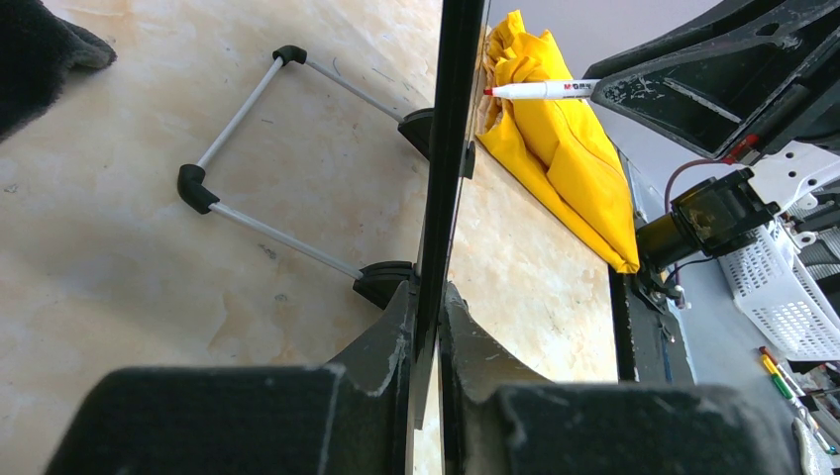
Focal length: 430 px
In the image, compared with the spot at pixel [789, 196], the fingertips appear lower.
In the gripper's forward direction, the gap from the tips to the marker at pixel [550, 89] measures 5.1 inches.
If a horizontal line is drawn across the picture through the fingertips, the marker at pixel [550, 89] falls above it.
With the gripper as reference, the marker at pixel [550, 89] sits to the right.
